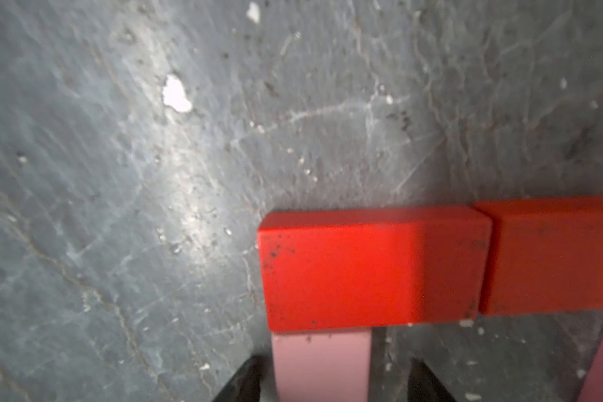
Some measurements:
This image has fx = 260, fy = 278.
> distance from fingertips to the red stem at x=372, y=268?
Around 4.8 centimeters, I'd say.
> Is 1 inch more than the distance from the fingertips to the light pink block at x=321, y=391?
Yes.
